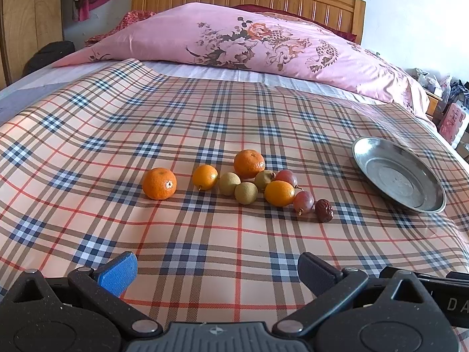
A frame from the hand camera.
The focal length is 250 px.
Would rotating the camera to the left push the bigger mandarin seen at (159, 182) further from the centre of view? no
In image pixels, stepping by dx = x of the bigger mandarin seen at (159, 182) minus x of the wrinkly dark red date moves you which way, left or right? left
